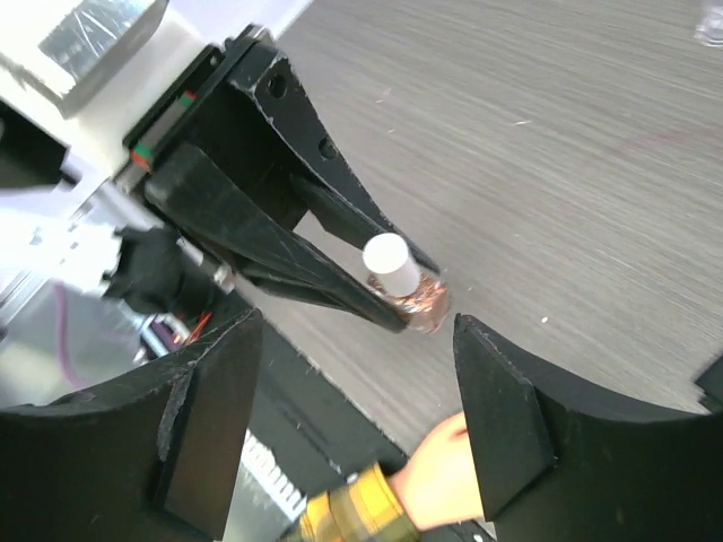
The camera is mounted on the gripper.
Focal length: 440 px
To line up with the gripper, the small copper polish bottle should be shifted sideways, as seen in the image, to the left.
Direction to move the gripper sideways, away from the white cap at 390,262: left.
